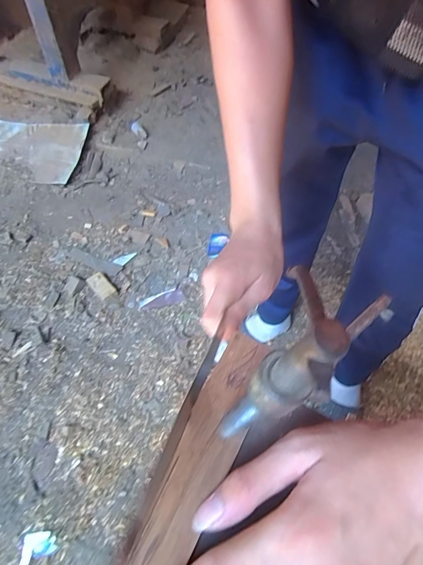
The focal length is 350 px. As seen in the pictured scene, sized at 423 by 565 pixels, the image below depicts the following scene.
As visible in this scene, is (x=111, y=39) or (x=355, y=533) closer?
(x=355, y=533)

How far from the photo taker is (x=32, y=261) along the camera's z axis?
1.306m

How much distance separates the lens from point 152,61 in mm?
2020

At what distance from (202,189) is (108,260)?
1.588 feet

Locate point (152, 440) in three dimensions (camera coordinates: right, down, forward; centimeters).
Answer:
(-15.9, 42.3, 94.7)

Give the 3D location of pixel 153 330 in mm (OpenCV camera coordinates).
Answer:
(-182, 150, 1114)

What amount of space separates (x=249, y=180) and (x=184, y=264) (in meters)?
0.898

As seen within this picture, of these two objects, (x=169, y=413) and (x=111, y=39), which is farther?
(x=111, y=39)

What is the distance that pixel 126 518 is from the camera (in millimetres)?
860

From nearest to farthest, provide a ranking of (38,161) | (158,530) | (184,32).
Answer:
(158,530) → (38,161) → (184,32)

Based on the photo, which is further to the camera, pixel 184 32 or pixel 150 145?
pixel 184 32

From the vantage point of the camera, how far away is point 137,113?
1770 mm

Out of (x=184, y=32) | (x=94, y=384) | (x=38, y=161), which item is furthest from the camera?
(x=184, y=32)

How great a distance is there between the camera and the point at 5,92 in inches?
73.96

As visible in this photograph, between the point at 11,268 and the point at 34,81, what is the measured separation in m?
1.119

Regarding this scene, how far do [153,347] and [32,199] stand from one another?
2.959 feet

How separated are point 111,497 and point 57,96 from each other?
1.778 metres

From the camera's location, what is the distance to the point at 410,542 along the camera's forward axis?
0.164 m

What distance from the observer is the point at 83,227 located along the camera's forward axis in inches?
54.70

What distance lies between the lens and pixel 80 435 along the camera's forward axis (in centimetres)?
96.3

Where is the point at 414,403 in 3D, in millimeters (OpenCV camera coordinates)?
(544, 325, 949)

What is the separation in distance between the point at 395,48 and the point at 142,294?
0.975m

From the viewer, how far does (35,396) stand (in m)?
1.034
